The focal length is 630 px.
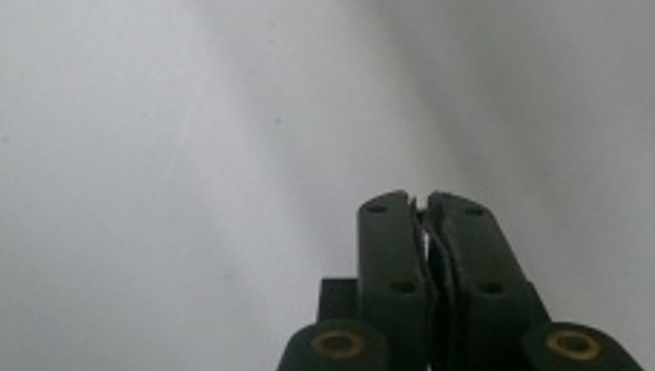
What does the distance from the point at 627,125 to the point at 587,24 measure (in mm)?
34

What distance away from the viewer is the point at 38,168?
7.26 inches

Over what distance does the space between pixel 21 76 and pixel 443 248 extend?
145 millimetres

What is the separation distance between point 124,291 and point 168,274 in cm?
1.3

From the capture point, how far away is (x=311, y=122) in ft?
0.62

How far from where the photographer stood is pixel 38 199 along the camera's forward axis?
18.3cm

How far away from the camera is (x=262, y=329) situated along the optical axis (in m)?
0.18

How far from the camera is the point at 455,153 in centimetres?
18.9

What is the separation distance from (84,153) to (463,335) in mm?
140

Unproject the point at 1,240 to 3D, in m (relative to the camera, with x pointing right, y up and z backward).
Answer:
(-0.092, -0.016, -0.182)

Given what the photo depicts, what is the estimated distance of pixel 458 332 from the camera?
0.08 meters

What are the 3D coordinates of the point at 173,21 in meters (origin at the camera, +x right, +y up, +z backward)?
(-0.045, 0.048, -0.190)

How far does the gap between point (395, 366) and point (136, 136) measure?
0.13 meters

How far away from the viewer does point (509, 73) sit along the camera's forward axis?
0.19 metres

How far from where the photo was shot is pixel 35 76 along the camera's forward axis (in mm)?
187

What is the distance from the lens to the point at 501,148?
190mm

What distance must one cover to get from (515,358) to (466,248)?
0.070 ft

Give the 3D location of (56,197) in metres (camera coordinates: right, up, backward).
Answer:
(-0.077, -0.004, -0.184)
